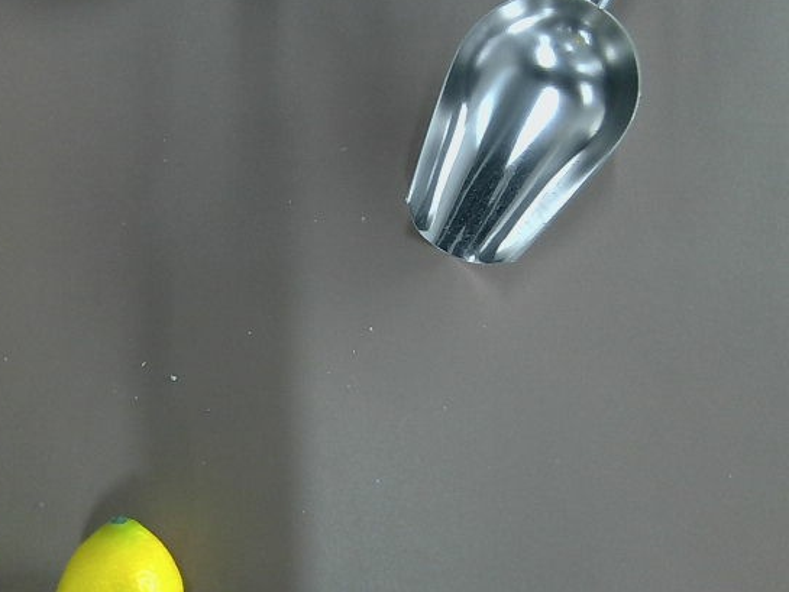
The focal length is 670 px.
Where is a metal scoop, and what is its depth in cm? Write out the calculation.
Position in the image: (537, 104)
Endpoints: (471, 32), (632, 113)
Span in pixels = √((632 - 471)² + (113 - 32)²) = 180 px
Actual span ≈ 9.4 cm
Distance from the camera = focal length × actual span / span in pixels = 670 × 9.4 / 180 = 35.0 cm
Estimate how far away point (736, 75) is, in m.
0.384
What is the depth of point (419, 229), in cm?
38.2
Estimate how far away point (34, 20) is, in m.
0.400
